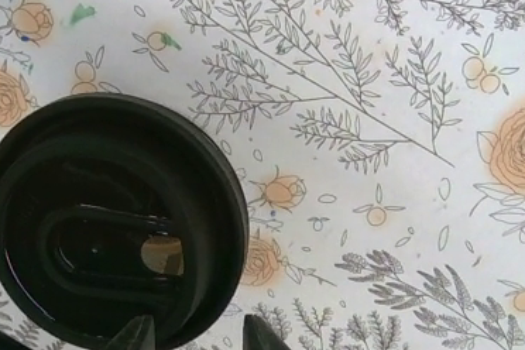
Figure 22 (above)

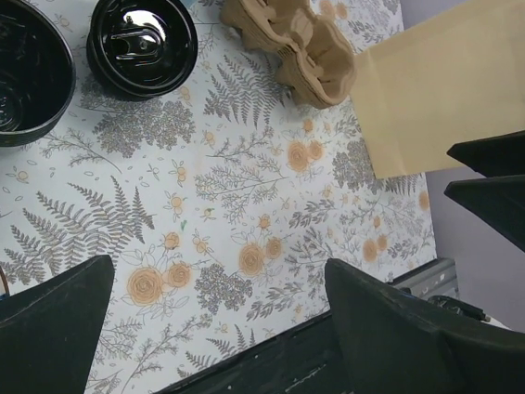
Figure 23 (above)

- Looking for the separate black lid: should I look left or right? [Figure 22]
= left
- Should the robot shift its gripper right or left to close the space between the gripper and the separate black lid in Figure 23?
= left
